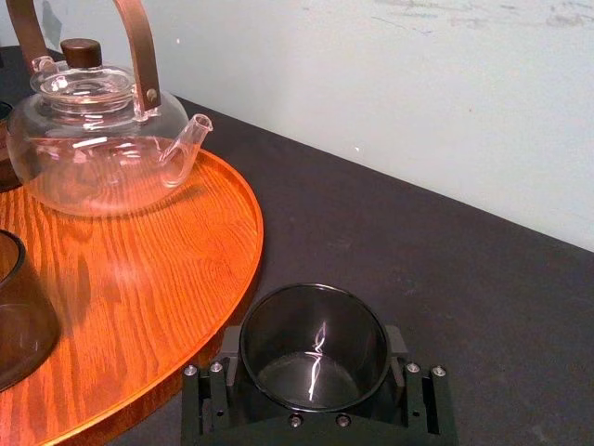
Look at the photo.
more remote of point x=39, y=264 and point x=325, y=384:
Point x=39, y=264
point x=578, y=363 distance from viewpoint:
9.1 in
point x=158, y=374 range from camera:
7.8 in
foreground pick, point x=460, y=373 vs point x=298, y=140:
Point x=460, y=373
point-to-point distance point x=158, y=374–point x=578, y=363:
10.1 in
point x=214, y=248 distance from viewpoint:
11.1 in
